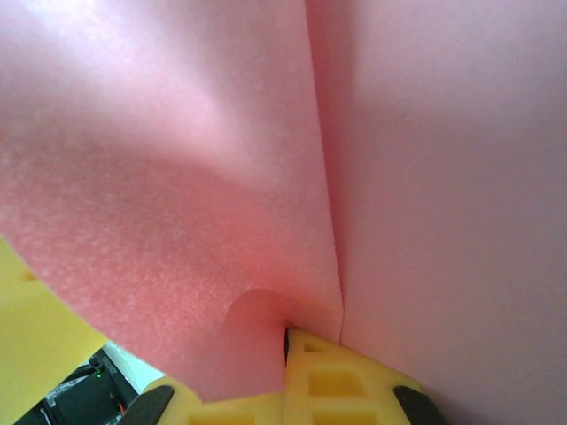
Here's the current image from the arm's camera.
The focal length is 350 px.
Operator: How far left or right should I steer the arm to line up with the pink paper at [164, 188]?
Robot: 0.020 m to the left
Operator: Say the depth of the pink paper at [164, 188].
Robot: approx. 0.058 m
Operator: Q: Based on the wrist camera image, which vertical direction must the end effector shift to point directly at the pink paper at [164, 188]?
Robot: up
